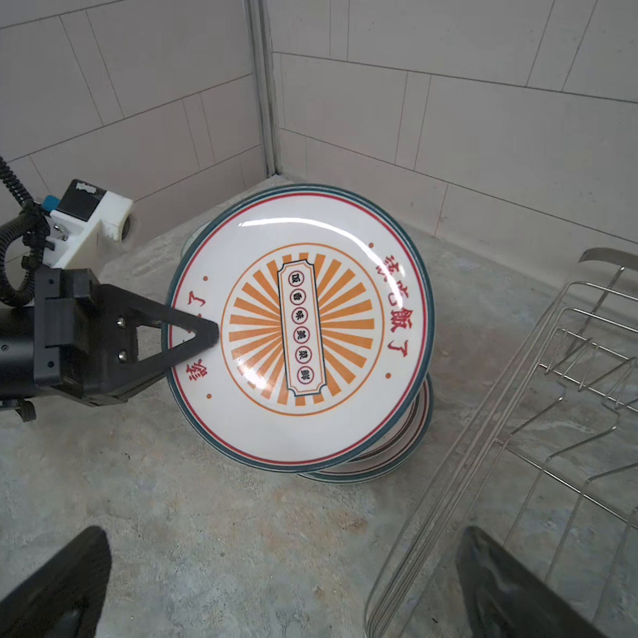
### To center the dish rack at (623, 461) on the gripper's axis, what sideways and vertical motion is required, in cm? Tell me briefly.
Shift 32.4 cm right and 14.9 cm down.

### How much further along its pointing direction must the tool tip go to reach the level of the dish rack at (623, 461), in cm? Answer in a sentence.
The axial distance from the jaws to the dish rack at (623, 461) is 18.2 cm.

